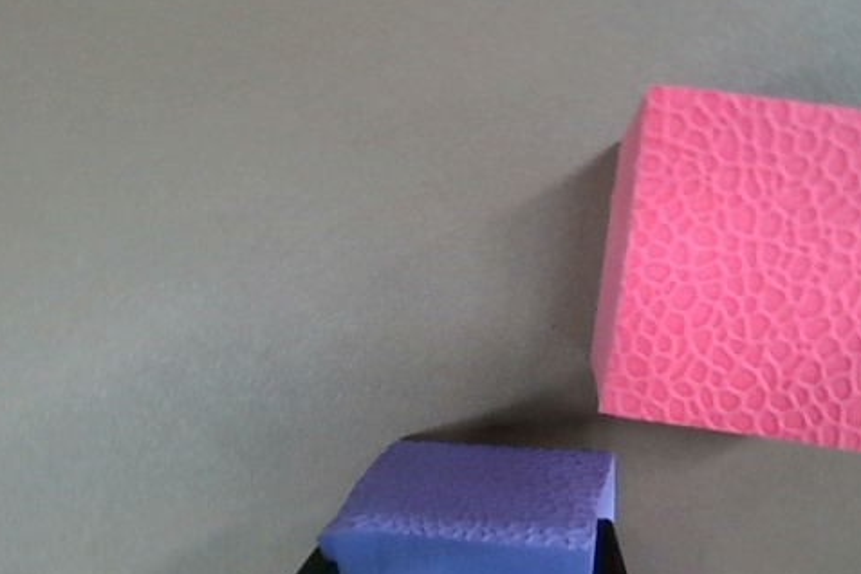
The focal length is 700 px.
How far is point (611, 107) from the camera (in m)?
0.18
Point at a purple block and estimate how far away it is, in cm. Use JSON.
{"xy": [461, 547], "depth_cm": 13.0}
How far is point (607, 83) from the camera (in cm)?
18.3
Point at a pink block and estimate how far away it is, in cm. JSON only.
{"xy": [793, 240], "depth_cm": 12.2}
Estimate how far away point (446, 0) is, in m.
0.18
